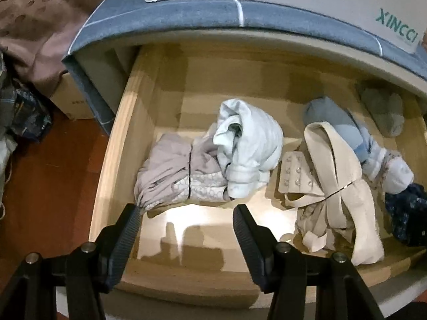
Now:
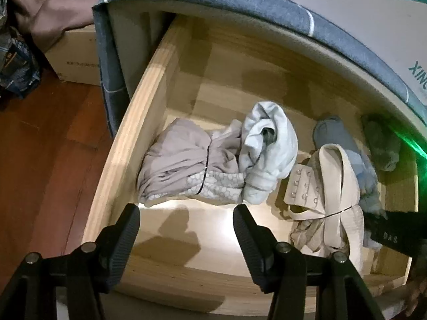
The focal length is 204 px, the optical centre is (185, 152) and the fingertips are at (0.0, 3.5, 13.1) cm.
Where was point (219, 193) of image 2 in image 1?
[205, 193]
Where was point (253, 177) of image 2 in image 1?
[230, 172]
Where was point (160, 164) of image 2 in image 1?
[148, 177]
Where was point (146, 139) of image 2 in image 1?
[137, 157]
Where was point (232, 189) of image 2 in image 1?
[216, 188]
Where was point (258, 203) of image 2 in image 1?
[244, 196]
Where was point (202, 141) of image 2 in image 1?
[183, 149]
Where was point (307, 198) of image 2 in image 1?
[301, 183]
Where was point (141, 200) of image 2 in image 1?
[140, 211]
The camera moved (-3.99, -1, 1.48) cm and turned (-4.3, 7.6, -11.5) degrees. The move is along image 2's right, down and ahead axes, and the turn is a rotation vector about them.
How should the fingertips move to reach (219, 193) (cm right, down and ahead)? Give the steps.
In image 1: (205, 193)
Lens distortion: small
With the camera's turn undone = (205, 193) rotated by (4.3, -7.6, 11.5) degrees = (171, 178)
Parallax in x = 171 − 219 = -48 px
Pixels from centre = 171 − 185 = -14 px
Depth = (focal length × move right − pixels from centre × move ahead) / parallax = (204 × (-3.99) − (-14) × 1.48) / (-48) = (-813.96 − (-20.72)) / (-48) = -793.24 / (-48) = 16.5 cm
Right of the camera = (x − centre x) × depth / focal length = (219 − 185) × 16.5 / 204 = 2.8 cm
Down from the camera = (y − centre y) × depth / focal length = (193 − 152) × 16.5 / 204 = 3.3 cm
From the fingertips = (right, down, depth) − fingertips = (2.8, 3.3, 16.5) − (0.0, 3.5, 13.1) = (2.8, -0.2, 3.4) cm
Between the fingers? no
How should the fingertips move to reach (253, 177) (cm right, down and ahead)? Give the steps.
In image 1: (230, 172)
Lens distortion: small
With the camera's turn undone = (230, 172) rotated by (4.3, -7.6, 11.5) degrees = (199, 162)
Parallax in x = 199 − 253 = -54 px
Pixels from centre = 199 − 185 = 14 px
Depth = (focal length × move right − pixels from centre × move ahead) / parallax = (204 × (-3.99) − 14 × 1.48) / (-54) = (-813.96 − 20.72) / (-54) = -834.68 / (-54) = 15.5 cm
Right of the camera ≈ 5.4 cm
Down from the camera ≈ 2.0 cm
From the fingertips = (right, down, depth) − fingertips = (5.4, 2.0, 15.5) − (0.0, 3.5, 13.1) = (5.4, -1.5, 2.4) cm
Between the fingers? no
